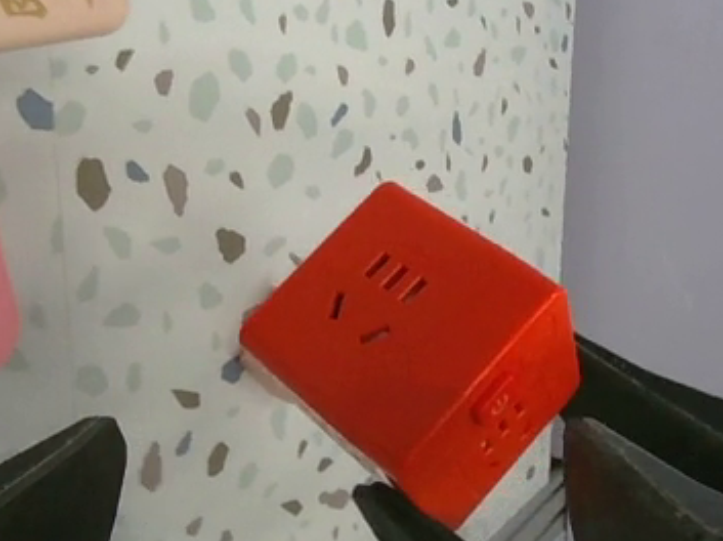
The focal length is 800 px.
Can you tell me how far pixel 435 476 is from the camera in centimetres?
18.1

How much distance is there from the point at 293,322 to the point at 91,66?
5.73 inches

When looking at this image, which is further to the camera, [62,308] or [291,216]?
[291,216]

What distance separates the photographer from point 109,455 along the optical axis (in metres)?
0.139

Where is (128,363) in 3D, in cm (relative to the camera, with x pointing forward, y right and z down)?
(31.4, -9.1, 3.7)

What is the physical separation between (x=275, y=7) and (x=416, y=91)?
13.2cm

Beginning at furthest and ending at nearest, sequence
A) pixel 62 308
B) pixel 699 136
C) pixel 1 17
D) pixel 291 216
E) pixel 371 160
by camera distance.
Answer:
pixel 699 136 → pixel 371 160 → pixel 291 216 → pixel 62 308 → pixel 1 17

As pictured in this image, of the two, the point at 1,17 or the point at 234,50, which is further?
the point at 234,50

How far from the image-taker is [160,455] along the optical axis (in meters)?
0.333

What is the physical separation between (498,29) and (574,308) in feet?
0.970

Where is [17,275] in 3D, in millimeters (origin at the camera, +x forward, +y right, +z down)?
(271, -116, 2)

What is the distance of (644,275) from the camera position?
2.316 feet

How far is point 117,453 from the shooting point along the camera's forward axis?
5.68 inches

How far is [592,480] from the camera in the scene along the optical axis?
0.406ft

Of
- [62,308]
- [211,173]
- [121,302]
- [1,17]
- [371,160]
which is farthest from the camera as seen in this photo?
[371,160]

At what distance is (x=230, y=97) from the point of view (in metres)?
0.347

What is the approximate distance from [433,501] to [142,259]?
0.175m

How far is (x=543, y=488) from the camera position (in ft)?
2.436

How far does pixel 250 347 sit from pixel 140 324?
131mm

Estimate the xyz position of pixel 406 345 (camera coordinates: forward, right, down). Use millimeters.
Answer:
(185, 11, 17)

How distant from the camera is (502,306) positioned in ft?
0.599

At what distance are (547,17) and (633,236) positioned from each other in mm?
209

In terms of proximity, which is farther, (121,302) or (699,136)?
(699,136)
